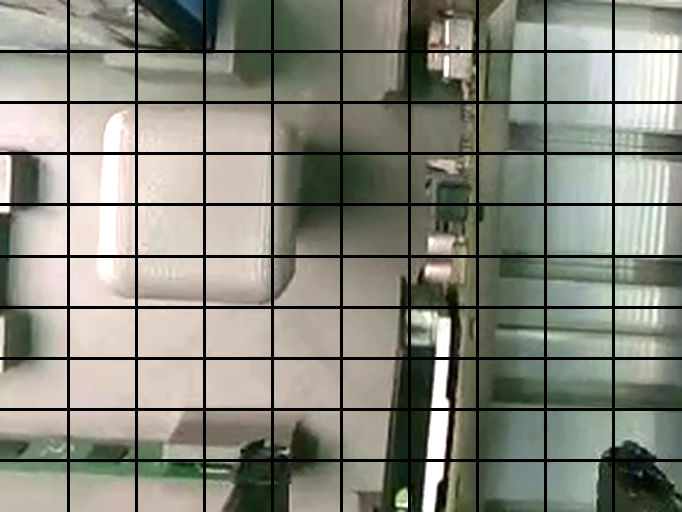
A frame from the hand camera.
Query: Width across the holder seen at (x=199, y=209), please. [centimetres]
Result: 2.9
